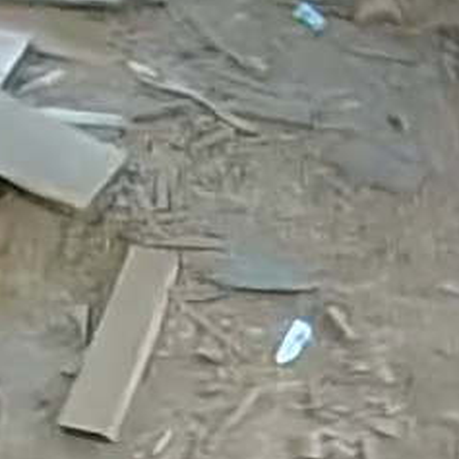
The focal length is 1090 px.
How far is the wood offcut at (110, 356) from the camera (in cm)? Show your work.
Opposite edges: (160, 249), (84, 437)
True span ≈ 27.7 cm
Span in the image = √((160 − 84)² + (437 − 249)²) = 203 px
Depth = focal length × true span ÷ span in the image = 1090 × 27.7 ÷ 203 = 148.7 cm
